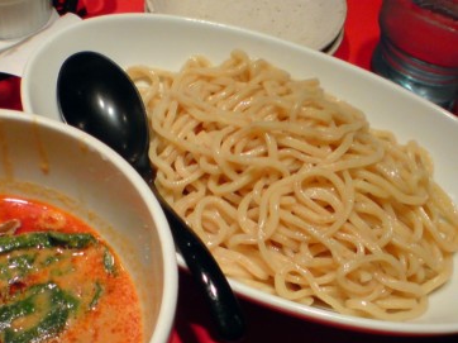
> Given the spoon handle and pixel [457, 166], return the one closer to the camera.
The spoon handle.
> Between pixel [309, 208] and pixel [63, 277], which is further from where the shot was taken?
Pixel [309, 208].
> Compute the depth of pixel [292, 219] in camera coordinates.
506 mm.
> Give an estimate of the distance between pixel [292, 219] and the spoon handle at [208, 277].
101 mm.
